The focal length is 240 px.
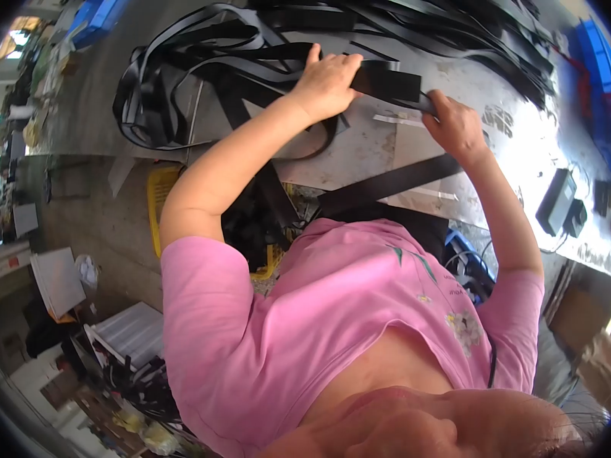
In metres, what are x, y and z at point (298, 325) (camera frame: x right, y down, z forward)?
(-0.006, 0.085, 0.195)

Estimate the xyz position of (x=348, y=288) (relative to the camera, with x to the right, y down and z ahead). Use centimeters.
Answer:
(4.5, 6.1, 23.5)

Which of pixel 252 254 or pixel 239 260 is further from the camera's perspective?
pixel 252 254

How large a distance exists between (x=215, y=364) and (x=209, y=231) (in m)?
0.151

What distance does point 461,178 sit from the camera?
14.03 inches

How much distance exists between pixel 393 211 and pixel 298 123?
288 millimetres

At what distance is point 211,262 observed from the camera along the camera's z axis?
21.3cm

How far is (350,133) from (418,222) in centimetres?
23.8

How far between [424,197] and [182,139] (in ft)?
1.646

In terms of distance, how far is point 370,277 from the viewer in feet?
0.810

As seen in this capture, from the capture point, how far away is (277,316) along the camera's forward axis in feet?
0.645

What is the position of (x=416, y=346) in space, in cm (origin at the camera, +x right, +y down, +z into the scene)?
(9.8, 10.5, 17.2)

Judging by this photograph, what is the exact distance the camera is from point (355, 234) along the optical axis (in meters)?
0.362

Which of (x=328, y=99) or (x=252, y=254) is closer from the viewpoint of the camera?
(x=328, y=99)

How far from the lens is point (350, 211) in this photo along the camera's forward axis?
1.489ft

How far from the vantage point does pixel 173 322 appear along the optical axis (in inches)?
6.55

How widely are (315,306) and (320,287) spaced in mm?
22

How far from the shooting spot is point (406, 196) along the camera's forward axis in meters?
0.381

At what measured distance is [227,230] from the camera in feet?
2.924

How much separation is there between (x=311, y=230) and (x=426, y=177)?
0.909 feet
